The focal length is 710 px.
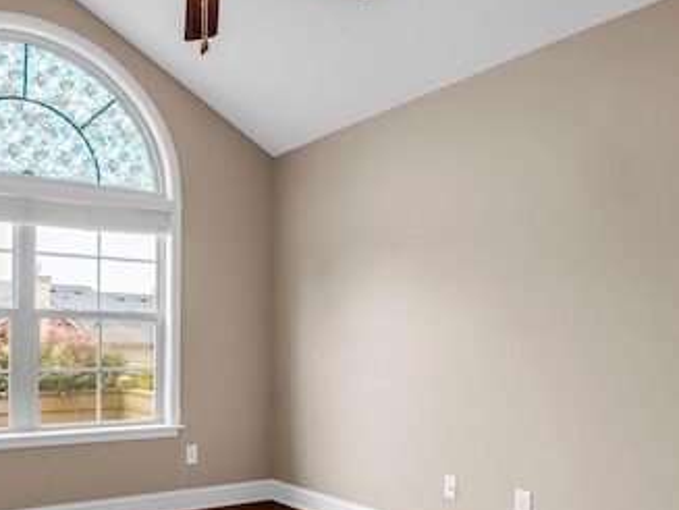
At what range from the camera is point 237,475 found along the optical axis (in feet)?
15.2

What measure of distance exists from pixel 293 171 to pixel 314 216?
41cm

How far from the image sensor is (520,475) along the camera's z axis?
3.32 m

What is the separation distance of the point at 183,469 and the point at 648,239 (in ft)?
9.70

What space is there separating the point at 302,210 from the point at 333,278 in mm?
568

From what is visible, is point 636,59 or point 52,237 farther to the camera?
point 52,237

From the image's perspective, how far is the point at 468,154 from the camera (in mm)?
3760

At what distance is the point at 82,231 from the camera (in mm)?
4220

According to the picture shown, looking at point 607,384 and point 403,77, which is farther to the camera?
point 403,77

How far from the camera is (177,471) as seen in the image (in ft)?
14.3

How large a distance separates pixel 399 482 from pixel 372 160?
184cm

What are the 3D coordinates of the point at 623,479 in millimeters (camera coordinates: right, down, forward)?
(1133, 918, 2958)

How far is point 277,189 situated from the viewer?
16.4 feet

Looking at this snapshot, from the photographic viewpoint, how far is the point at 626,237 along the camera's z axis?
3077 millimetres

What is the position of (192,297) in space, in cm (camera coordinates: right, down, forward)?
(-96, 28, 454)

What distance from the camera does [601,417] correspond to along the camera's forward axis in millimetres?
3061

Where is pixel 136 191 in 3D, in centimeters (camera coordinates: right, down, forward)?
(-128, -39, 439)

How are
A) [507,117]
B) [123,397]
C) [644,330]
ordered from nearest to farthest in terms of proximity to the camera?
[644,330]
[507,117]
[123,397]

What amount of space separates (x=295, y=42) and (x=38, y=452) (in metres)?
2.70

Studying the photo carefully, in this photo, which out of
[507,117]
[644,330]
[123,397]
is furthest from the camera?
[123,397]

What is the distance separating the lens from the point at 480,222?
3.66 metres

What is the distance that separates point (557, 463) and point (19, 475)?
2832mm

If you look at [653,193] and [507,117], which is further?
[507,117]
